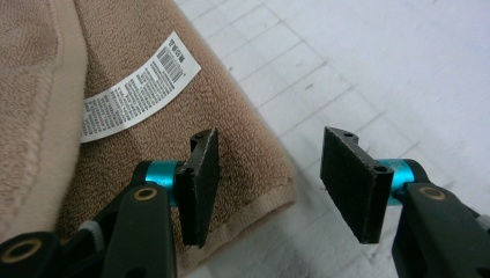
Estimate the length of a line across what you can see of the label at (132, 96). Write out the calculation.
True size ≈ 6.6 cm
Edge pixels: (81, 137), (190, 52)
Size in pixels = √((190 − 81)² + (137 − 52)²) = 138 px
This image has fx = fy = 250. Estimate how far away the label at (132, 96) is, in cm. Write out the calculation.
Distance from the camera = focal length × true size / size in pixels = 250 × 6.6 / 138 = 12.0 cm
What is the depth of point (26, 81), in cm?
13.6
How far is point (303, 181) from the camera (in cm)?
11.0
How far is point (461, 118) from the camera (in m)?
0.112
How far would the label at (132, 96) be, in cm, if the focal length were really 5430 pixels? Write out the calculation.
Distance from the camera = focal length × true size / size in pixels = 5430 × 6.6 / 138 = 259.7 cm
